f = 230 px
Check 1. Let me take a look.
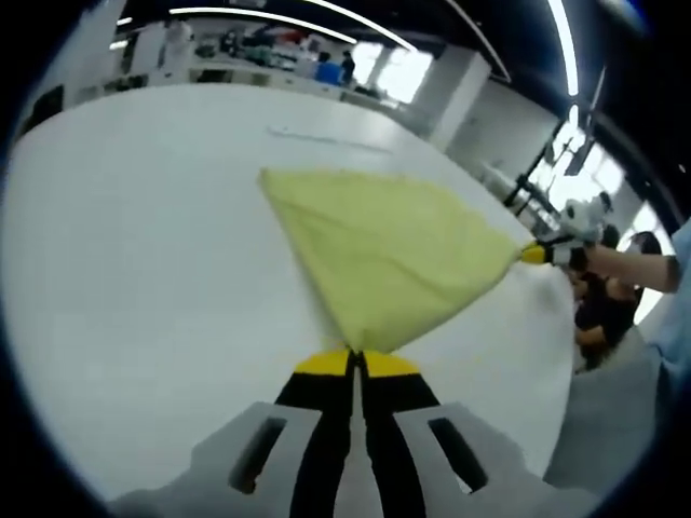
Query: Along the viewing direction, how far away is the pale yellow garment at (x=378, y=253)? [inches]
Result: 7.8
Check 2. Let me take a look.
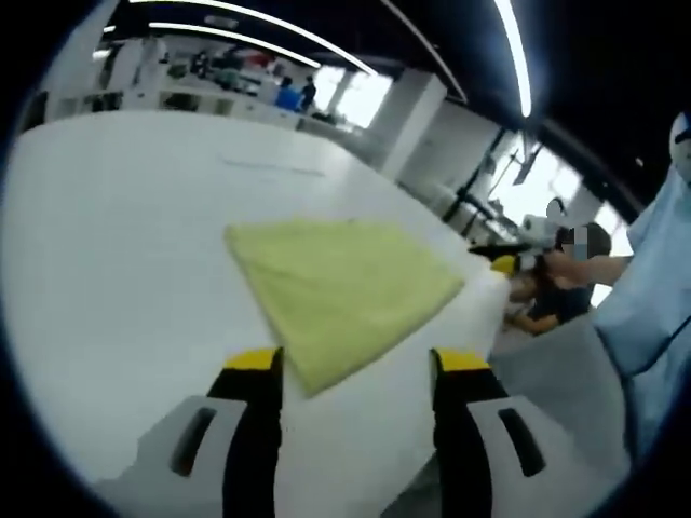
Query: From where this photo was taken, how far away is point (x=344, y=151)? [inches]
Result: 44.6
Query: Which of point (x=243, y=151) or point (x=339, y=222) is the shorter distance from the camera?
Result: point (x=339, y=222)
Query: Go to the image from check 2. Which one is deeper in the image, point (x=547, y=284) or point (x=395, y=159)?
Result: point (x=395, y=159)
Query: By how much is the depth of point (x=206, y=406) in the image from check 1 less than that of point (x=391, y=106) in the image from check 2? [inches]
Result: 151.8
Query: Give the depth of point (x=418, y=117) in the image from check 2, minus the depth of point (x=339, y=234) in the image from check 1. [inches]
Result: 141.6
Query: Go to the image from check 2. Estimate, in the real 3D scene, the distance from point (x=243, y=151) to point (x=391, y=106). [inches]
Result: 177.6
